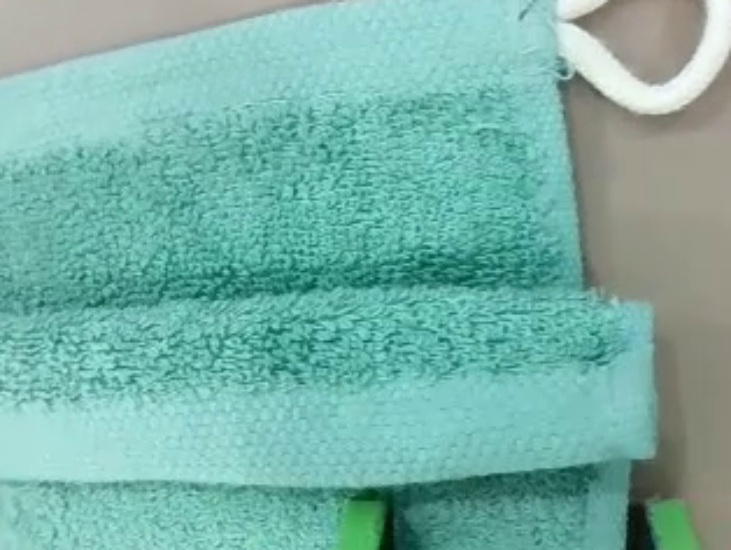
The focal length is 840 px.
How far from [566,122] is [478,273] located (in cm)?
3.0

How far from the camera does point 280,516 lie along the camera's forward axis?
14.9 cm

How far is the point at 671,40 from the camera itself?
0.427ft

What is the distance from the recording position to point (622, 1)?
0.432 feet

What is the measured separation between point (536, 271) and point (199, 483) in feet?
0.241

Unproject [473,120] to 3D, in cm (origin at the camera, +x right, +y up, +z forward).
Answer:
(1.8, 2.6, 14.0)

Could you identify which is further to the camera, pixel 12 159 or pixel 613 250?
pixel 12 159

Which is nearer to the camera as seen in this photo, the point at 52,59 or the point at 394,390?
the point at 394,390

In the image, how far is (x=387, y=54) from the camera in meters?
0.142

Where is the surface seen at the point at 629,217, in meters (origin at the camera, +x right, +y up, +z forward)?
(0.044, 0.010, 0.138)

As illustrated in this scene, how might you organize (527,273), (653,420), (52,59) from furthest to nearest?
(52,59) > (527,273) > (653,420)

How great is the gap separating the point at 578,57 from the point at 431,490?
3.00 inches

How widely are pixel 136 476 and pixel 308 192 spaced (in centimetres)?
6.1

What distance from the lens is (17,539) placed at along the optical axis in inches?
7.18

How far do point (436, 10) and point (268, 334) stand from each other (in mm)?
61

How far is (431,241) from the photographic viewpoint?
0.145 m

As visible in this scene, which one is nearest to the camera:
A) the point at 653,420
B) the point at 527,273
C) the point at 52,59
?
the point at 653,420

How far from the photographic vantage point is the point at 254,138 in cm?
15.3

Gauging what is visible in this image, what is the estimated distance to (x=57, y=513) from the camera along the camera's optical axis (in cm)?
17.7

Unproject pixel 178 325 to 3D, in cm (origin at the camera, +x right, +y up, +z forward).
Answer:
(-3.3, -0.8, 14.5)

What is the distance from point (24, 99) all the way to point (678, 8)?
5.14 inches

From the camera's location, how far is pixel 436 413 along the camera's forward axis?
0.127 m

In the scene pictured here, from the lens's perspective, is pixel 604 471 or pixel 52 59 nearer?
pixel 604 471
